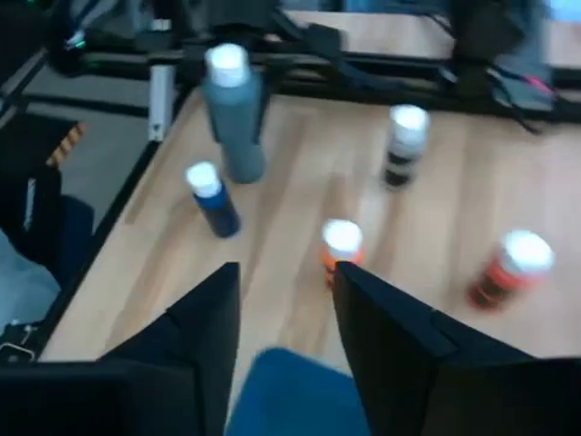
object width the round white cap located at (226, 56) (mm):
36
